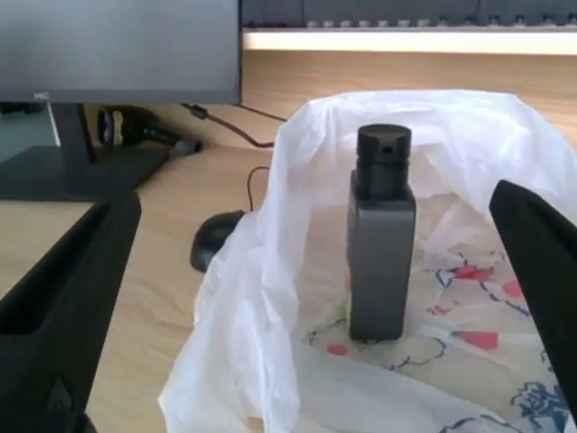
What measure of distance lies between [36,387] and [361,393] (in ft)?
0.741

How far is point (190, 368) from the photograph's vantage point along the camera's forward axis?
0.243 meters

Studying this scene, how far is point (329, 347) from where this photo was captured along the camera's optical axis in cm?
30.9

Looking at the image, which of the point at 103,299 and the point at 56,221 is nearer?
the point at 103,299

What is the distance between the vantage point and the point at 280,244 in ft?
0.940

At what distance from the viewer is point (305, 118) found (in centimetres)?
38.4

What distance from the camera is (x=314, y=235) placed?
411mm

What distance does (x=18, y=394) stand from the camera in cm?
6.5

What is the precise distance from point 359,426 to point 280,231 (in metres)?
0.123

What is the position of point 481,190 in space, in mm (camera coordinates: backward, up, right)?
(-385, 22, 163)

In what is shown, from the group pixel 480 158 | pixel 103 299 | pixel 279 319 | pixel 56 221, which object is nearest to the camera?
pixel 103 299

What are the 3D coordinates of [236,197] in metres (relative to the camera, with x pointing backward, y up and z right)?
(-0.552, 0.023, -0.063)

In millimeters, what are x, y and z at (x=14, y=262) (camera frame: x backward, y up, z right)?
(-421, -43, -254)

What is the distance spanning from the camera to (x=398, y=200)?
0.891ft

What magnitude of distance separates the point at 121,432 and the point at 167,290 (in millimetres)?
140

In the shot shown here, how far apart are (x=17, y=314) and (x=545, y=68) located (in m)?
0.567

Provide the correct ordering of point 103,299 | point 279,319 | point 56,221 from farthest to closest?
1. point 56,221
2. point 279,319
3. point 103,299

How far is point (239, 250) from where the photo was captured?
34.4cm

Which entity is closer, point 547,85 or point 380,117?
point 380,117

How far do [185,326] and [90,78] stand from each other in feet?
1.246

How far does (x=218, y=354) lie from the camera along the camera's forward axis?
246mm

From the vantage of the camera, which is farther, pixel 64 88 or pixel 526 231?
pixel 64 88

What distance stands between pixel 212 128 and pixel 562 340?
0.670 m
